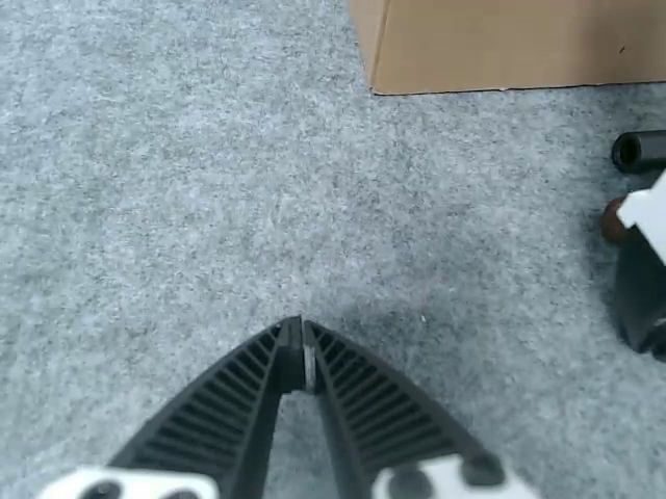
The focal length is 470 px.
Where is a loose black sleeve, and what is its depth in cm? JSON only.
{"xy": [636, 151], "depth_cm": 21.2}
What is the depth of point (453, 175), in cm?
21.2
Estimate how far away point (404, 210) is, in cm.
20.2
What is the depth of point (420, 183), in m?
0.209
